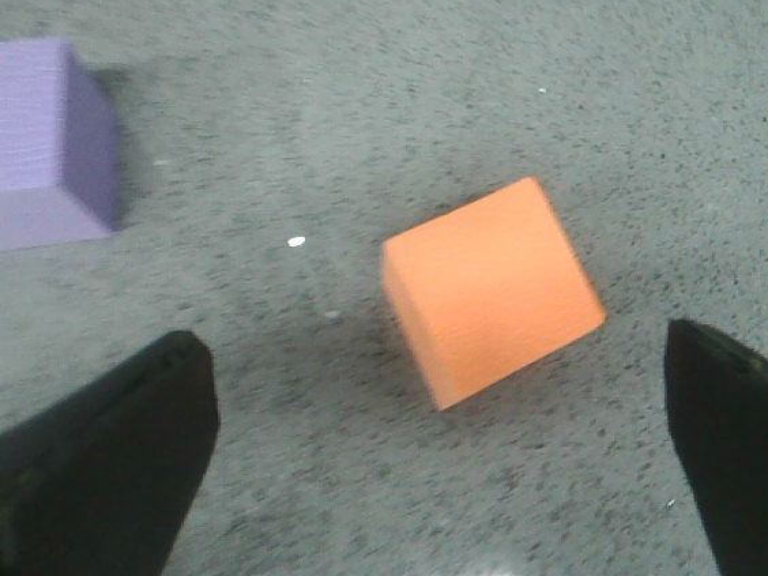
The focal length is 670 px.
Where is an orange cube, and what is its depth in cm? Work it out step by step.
Position in the image: (490, 288)
Edge pixels: (445, 214), (523, 365)
Span in pixels = √((523 - 445)² + (365 - 214)²) = 170 px
Real span ≈ 5.8 cm
Depth = focal length × real span / span in pixels = 670 × 5.8 / 170 = 22.9 cm
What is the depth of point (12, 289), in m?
0.271
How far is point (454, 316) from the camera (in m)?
0.224
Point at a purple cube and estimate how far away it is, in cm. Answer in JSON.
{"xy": [48, 142], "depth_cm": 23.1}
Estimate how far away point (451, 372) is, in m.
0.218
